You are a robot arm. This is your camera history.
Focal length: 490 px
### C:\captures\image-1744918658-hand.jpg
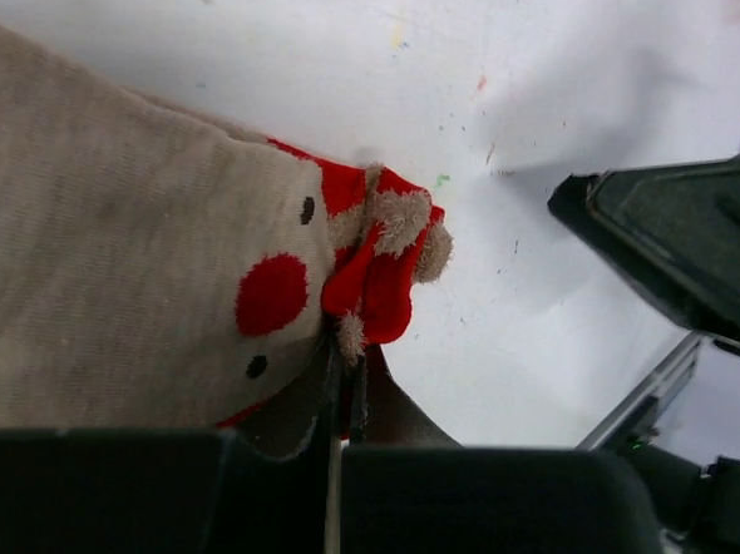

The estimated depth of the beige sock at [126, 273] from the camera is 9.4 cm.
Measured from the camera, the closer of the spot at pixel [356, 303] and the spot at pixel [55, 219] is the spot at pixel [55, 219].
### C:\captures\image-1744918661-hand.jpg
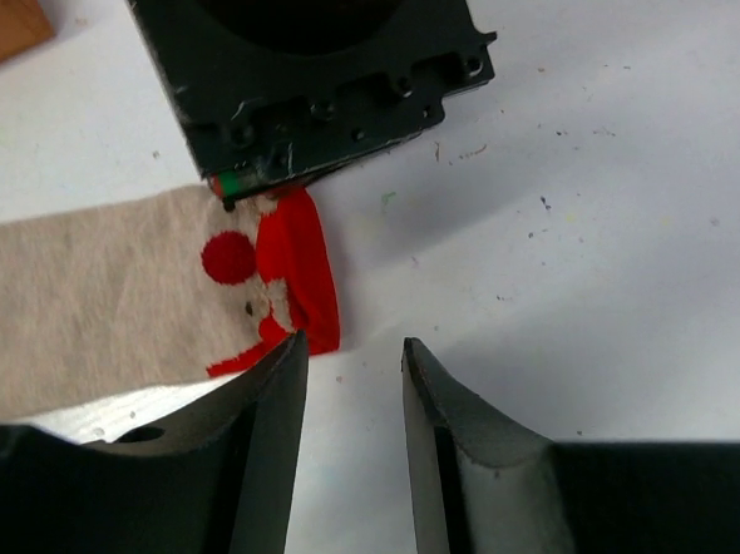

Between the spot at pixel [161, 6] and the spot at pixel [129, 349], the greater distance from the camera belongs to the spot at pixel [129, 349].
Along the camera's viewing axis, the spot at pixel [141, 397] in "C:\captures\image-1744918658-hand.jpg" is 9.8 cm out.
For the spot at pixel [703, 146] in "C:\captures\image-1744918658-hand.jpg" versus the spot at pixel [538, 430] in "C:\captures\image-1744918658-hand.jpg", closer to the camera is the spot at pixel [538, 430] in "C:\captures\image-1744918658-hand.jpg".
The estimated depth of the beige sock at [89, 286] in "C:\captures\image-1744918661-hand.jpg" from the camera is 20.5 cm.
